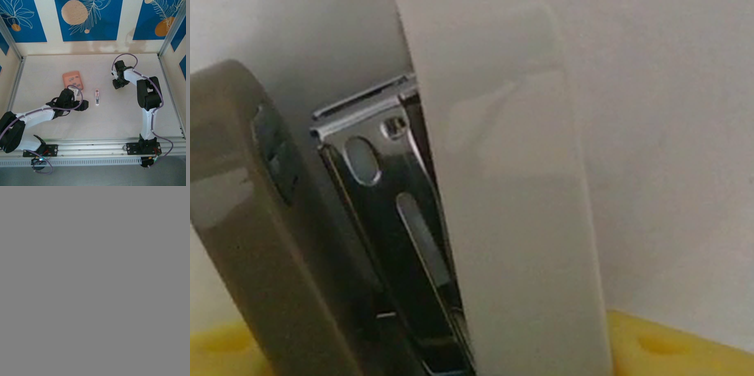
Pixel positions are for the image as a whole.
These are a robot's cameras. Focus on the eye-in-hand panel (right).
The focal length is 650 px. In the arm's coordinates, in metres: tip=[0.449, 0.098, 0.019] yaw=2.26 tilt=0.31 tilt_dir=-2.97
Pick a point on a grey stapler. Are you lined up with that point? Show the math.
Grey stapler: pixel (313, 274)
Spot straight below the gripper: (442, 338)
Offset right in the picture ≈ -0.016 m
Offset up in the picture ≈ 0.023 m
Picture right, in the arm's axes = (cos(yaw), sin(yaw)) = (cos(2.26), sin(2.26)) = (-0.636, 0.772)
Picture up, in the arm's axes = (-sin(yaw), cos(yaw)) = (-0.772, -0.636)
Move = offset right · picture right + offset up · picture up = -0.016 · (-0.636, 0.772) + 0.023 · (-0.772, -0.636) = (-0.008, -0.027) m
New position = tip + move = (0.449, 0.098) + (-0.008, -0.027) = (0.441, 0.071) m
Distance to move = √((-0.008)² + (-0.027)²) = 0.028 m
Lined up (within 0.02 m)? 0.028 ≥ 0.02, so no
